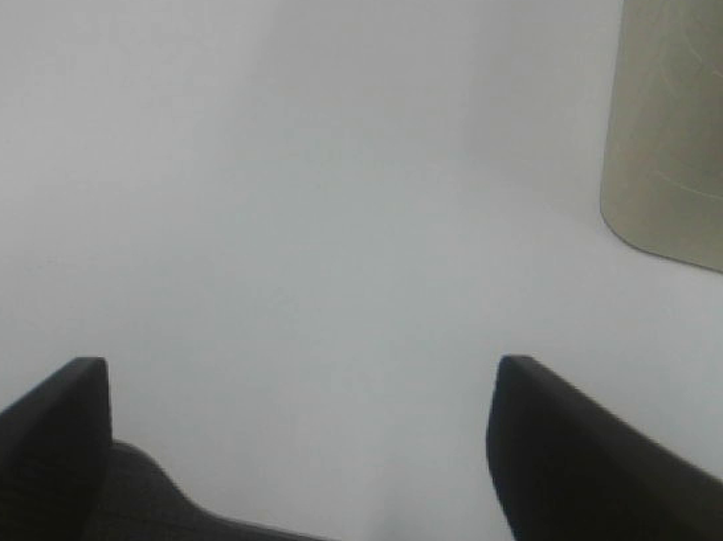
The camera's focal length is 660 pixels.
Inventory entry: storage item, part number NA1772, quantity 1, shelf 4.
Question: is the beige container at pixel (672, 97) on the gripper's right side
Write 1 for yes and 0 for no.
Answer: 1

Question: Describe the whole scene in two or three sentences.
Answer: A plain, pale grey-white surface fills most of the view. A beige object with a rounded lower corner is partly visible at the upper right, cut off by the edge of the photo. Dark, blurry gripper fingers show along the bottom.

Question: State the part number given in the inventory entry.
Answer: The part number is NA1772.

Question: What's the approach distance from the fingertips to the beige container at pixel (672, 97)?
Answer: Roughly 212 millimetres ahead of the tips.

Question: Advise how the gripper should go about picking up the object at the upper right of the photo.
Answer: Move towards it until its sides are between the open fingers, then close gently so that it doesn't tip or slide.

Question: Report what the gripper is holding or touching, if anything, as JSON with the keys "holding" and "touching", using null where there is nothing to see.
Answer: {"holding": null, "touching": null}

